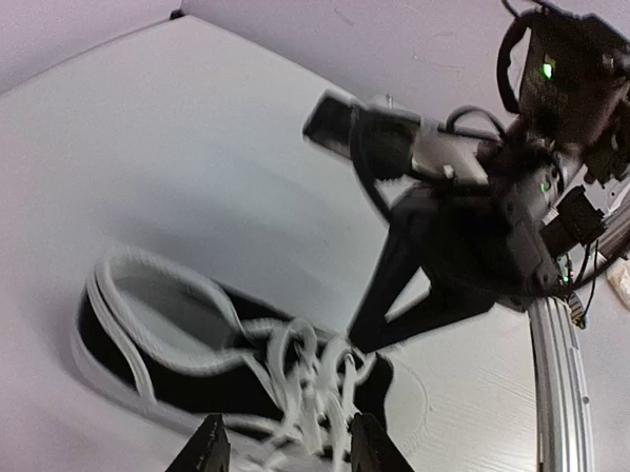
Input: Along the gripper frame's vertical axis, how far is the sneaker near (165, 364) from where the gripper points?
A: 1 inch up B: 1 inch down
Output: B
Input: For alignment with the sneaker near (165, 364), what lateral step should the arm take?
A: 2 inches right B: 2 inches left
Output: B
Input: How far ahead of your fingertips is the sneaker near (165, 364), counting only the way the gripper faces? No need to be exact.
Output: 2 inches.
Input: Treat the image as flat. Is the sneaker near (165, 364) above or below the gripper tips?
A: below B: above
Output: B
